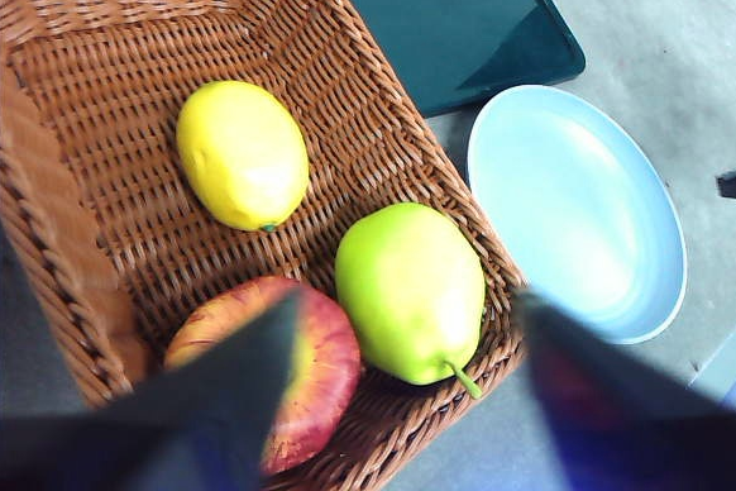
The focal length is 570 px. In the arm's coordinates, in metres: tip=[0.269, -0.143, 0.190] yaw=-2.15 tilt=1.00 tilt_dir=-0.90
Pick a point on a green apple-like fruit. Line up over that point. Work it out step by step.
Green apple-like fruit: at (409, 289)
Going straight down, the gripper lands at: (239, 446)
Offset right in the image ≈ 0.048 m
Offset up in the image ≈ 0.055 m
Image right, in the arm's axes = (cos(yaw), sin(yaw)) = (cos(-2.15), sin(-2.15)) = (-0.547, -0.837)
Image up, in the arm's axes = (-sin(yaw), cos(yaw)) = (0.837, -0.547)
Move = offset right × image right + offset up × image up = 0.048 × (-0.547, -0.837) + 0.055 × (0.837, -0.547) = (0.020, -0.070) m
Goal = tip + move = (0.269, -0.143) + (0.020, -0.070) = (0.289, -0.213) m
Length of the move = √(0.020² + (-0.070)²) = 0.073 m
Lined up before moving (within 0.02 m)? 0.073 ≥ 0.02, so no
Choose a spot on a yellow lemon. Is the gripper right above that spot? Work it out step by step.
Yellow lemon: at (244, 153)
Going straight down, the gripper lands at: (239, 446)
Offset right in the image ≈ -0.028 m
Offset up in the image ≈ 0.109 m
Image right, in the arm's axes = (cos(yaw), sin(yaw)) = (cos(-2.15), sin(-2.15)) = (-0.547, -0.837)
Image up, in the arm's axes = (-sin(yaw), cos(yaw)) = (0.837, -0.547)
Move = offset right × image right + offset up × image up = -0.028 × (-0.547, -0.837) + 0.109 × (0.837, -0.547) = (0.107, -0.036) m
Goal = tip + move = (0.269, -0.143) + (0.107, -0.036) = (0.376, -0.179) m
Length of the move = √(0.107² + (-0.036)²) = 0.113 m
Lined up (within 0.02 m)? 0.113 ≥ 0.02, so no
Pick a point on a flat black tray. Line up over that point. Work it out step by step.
Flat black tray: at (439, 9)
Going straight down, the gripper lands at: (239, 446)
Offset right in the image ≈ 0.106 m
Offset up in the image ≈ 0.327 m
Image right, in the arm's axes = (cos(yaw), sin(yaw)) = (cos(-2.15), sin(-2.15)) = (-0.547, -0.837)
Image up, in the arm's axes = (-sin(yaw), cos(yaw)) = (0.837, -0.547)
Move = offset right × image right + offset up × image up = 0.106 × (-0.547, -0.837) + 0.327 × (0.837, -0.547) = (0.216, -0.268) m
Goal = tip + move = (0.269, -0.143) + (0.216, -0.268) = (0.485, -0.411) m
Length of the move = √(0.216² + (-0.268)²) = 0.344 m
Lined up before moving (within 0.02 m)? 0.344 ≥ 0.02, so no
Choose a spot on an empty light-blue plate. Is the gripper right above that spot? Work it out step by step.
Empty light-blue plate: at (572, 208)
Going straight down, the gripper lands at: (239, 446)
Offset right in the image ≈ 0.225 m
Offset up in the image ≈ 0.181 m
Image right, in the arm's axes = (cos(yaw), sin(yaw)) = (cos(-2.15), sin(-2.15)) = (-0.547, -0.837)
Image up, in the arm's axes = (-sin(yaw), cos(yaw)) = (0.837, -0.547)
Move = offset right × image right + offset up × image up = 0.225 × (-0.547, -0.837) + 0.181 × (0.837, -0.547) = (0.028, -0.287) m
Goal = tip + move = (0.269, -0.143) + (0.028, -0.287) = (0.297, -0.430) m
Length of the move = √(0.028² + (-0.287)²) = 0.288 m
Lined up (within 0.02 m)? 0.288 ≥ 0.02, so no
